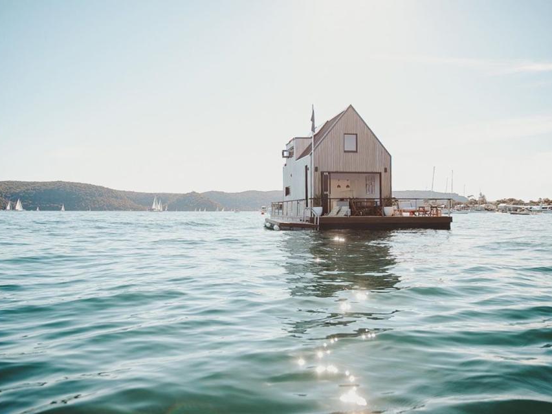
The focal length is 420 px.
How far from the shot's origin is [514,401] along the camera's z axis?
3.28m

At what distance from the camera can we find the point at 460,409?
314 centimetres

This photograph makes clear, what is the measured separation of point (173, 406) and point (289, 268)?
8.18m

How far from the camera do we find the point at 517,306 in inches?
263

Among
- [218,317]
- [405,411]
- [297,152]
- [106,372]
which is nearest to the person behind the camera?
[405,411]

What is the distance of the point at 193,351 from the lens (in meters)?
4.48

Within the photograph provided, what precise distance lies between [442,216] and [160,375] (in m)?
24.8

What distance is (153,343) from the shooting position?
4798mm

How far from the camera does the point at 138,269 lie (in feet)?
38.1

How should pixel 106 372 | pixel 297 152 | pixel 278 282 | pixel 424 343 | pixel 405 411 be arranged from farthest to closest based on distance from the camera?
pixel 297 152
pixel 278 282
pixel 424 343
pixel 106 372
pixel 405 411

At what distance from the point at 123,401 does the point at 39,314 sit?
12.7 feet

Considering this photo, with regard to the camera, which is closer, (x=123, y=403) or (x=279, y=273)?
(x=123, y=403)

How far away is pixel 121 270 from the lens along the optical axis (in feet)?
37.1

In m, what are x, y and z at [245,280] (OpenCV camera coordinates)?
(-0.69, 1.67, 9.49)

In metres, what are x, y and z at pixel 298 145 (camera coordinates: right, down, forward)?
(1.85, -4.99, 34.11)

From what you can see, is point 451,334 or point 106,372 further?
point 451,334

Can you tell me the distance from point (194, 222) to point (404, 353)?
55.3 meters

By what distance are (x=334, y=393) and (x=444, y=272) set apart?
7.87 meters

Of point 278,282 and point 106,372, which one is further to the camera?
point 278,282

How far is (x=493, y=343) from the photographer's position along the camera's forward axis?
15.6 feet

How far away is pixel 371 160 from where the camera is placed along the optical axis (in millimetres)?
28442

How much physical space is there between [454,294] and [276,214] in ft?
108

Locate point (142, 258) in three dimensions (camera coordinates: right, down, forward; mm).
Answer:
(-4663, 1800, 14563)
